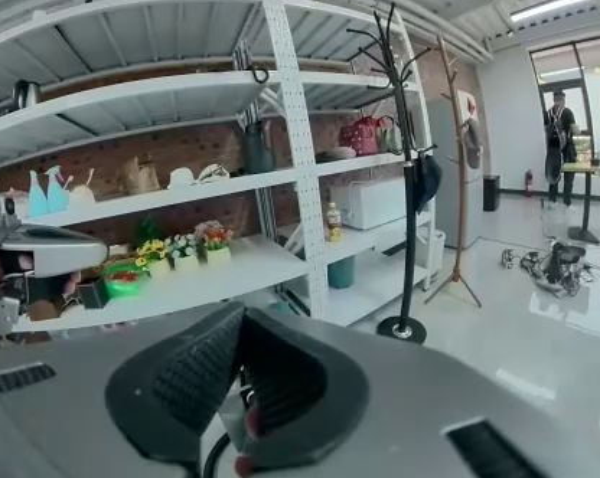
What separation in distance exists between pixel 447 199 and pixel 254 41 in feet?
6.964

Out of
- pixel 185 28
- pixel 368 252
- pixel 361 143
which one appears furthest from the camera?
pixel 368 252

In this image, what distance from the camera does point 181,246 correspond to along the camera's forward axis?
0.931m

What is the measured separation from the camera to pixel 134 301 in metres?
0.730

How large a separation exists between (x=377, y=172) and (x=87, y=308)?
2.218m

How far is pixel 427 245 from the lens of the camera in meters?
1.546

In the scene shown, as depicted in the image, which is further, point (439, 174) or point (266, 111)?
point (266, 111)

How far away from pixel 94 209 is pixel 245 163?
2.017 feet

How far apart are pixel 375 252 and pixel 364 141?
3.510 ft

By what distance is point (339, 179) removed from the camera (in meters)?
1.750

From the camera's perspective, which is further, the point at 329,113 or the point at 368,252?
the point at 368,252

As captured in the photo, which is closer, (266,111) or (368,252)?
(266,111)

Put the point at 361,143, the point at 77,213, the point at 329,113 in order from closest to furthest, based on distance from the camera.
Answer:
the point at 77,213, the point at 361,143, the point at 329,113

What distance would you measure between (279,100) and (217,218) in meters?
0.854

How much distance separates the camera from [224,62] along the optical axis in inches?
42.44

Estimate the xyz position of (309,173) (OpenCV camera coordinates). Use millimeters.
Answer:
(45, -274, 900)

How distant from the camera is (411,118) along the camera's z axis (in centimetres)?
202.7

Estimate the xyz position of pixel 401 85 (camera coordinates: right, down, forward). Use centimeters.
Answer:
(50.5, -67.4, 84.2)

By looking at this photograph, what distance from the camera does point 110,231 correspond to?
41.56 inches

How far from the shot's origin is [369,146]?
119.5 centimetres

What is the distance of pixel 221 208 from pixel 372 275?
3.885ft

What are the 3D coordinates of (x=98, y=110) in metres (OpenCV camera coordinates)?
(-0.797, -0.505, 0.538)

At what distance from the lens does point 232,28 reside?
0.780 m
